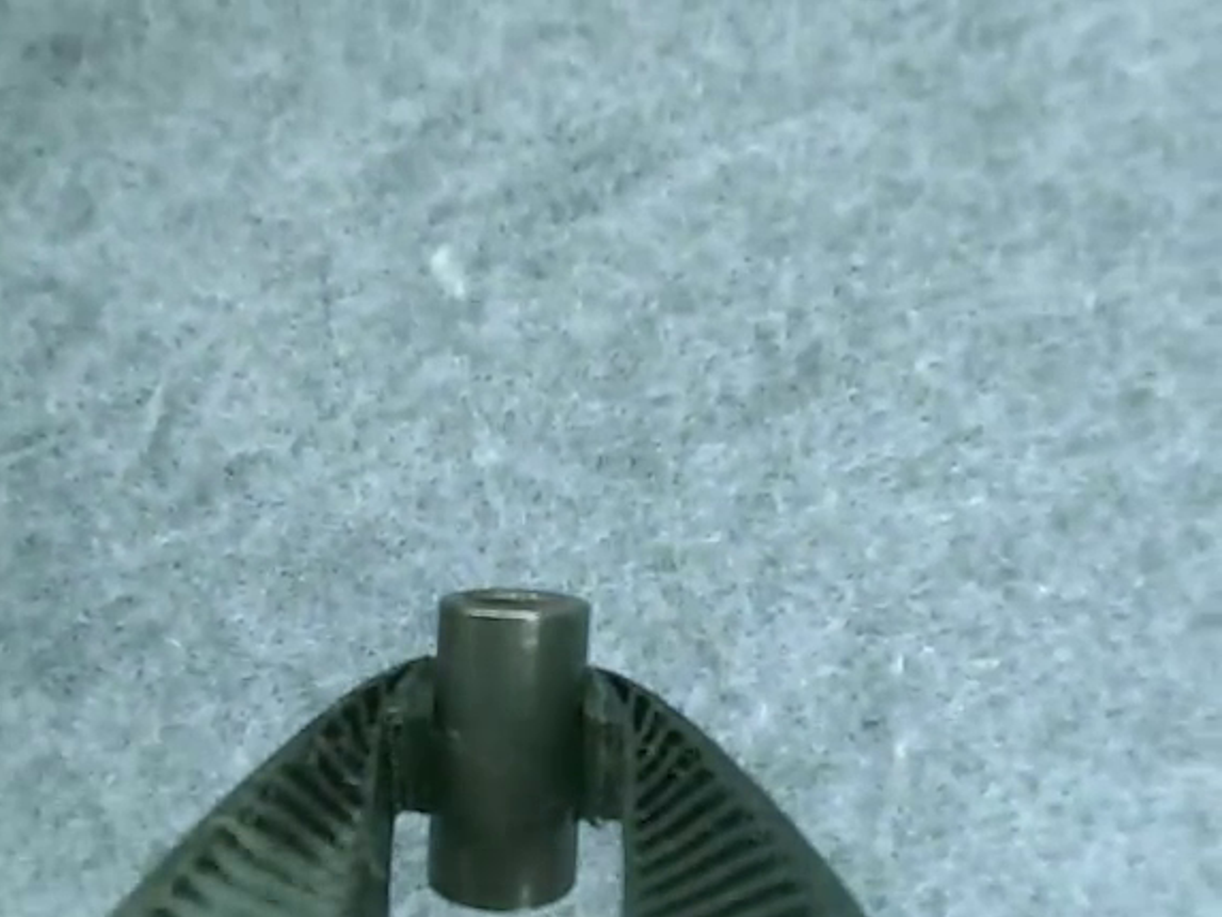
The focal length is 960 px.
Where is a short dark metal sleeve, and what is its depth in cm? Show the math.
Position in the image: (512, 645)
Endpoints: (501, 909), (514, 592)
Span in pixels = sqrt((514 - 501)^2 + (909 - 592)^2) = 317 px
Physical span ≈ 3.8 cm
Distance from the camera = focal length * physical span / span in pixels = 960 * 3.8 / 317 = 11.5 cm
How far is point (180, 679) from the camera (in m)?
0.16
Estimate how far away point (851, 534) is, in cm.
15.3
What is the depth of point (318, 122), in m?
0.16
